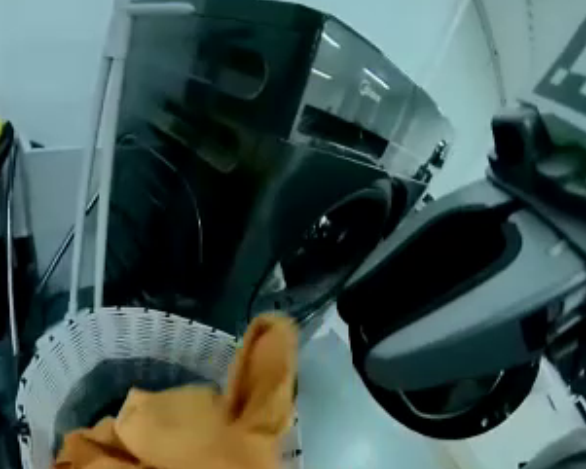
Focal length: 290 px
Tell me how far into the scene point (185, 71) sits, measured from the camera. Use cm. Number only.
41

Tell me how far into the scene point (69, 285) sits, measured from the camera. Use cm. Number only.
76

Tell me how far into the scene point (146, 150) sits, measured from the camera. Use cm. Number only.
51

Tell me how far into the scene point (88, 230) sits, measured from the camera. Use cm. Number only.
73

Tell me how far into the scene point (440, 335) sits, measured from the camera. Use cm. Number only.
11

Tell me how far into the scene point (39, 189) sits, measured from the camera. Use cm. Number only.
58

